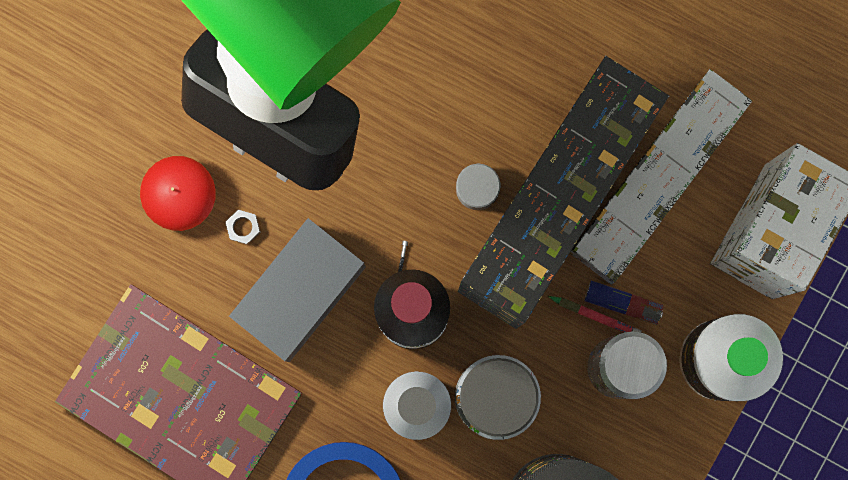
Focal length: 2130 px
How far is the nut at [254, 227] from where the picture was taken?
around 1.80 metres

Find the depth of the box at [785, 223].
around 1.65 metres

Estimate the distance from the camera to the point at [824, 111].
around 1.82 metres

